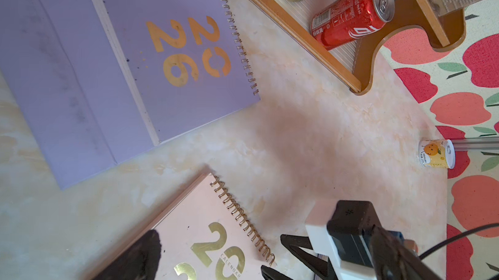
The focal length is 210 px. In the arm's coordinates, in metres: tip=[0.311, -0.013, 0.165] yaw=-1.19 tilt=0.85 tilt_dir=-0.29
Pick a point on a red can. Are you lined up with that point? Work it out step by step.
Red can: at (361, 13)
Spot straight below the gripper: (178, 192)
Error right in the image ≈ 0.202 m
Error up in the image ≈ 0.219 m
Image right, in the arm's axes = (cos(yaw), sin(yaw)) = (cos(-1.19), sin(-1.19)) = (0.372, -0.928)
Image up, in the arm's axes = (-sin(yaw), cos(yaw)) = (0.928, 0.372)
Move = error right · image right + error up · image up = 0.202 · (0.372, -0.928) + 0.219 · (0.928, 0.372) = (0.278, -0.106) m
New position = tip + move = (0.311, -0.013) + (0.278, -0.106) = (0.589, -0.119) m
Length of the move = √(0.278² + (-0.106)²) = 0.298 m
Lined up (within 0.02 m)? 0.298 ≥ 0.02, so no
